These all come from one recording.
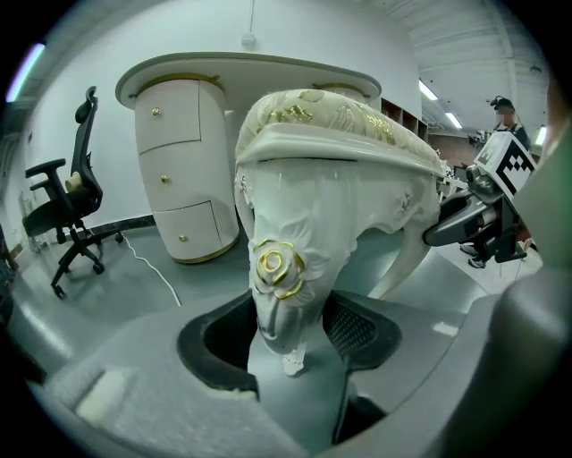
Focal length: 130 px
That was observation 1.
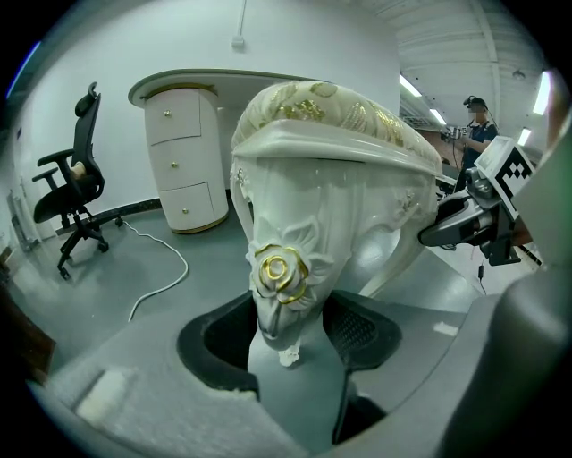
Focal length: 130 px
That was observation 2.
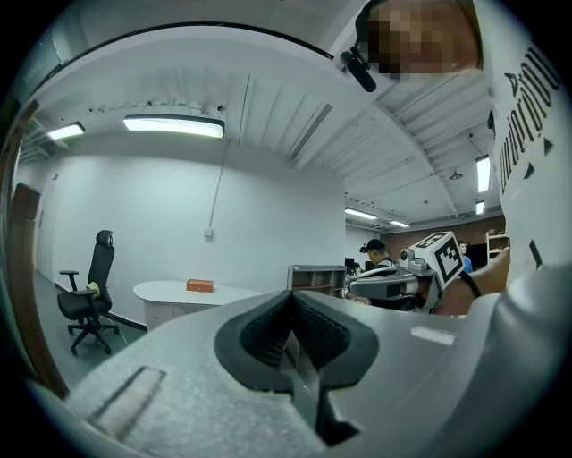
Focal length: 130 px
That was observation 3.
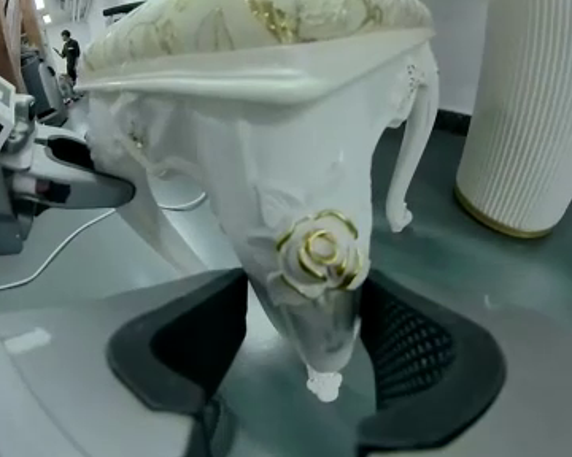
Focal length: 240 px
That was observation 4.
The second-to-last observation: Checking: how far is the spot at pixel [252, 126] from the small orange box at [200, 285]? 183.9cm.
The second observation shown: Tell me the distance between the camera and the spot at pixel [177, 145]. 43.8cm.
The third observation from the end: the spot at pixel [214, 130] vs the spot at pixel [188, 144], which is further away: The spot at pixel [214, 130].
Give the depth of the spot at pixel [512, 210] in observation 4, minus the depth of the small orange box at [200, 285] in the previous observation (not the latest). -69.6cm.
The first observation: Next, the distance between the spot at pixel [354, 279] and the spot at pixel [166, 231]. 77.3cm.
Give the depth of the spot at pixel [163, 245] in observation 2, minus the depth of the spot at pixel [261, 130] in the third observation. -88.0cm.
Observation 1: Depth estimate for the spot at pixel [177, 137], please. 31.6cm.
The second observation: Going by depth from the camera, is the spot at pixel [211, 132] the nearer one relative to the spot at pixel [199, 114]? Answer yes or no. No.
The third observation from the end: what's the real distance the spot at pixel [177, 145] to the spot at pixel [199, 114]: 17.5cm.
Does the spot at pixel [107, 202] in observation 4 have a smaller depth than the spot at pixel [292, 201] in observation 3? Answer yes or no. Yes.
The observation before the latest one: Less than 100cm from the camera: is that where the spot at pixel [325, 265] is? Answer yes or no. No.
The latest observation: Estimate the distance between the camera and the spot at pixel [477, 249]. 43.3cm.
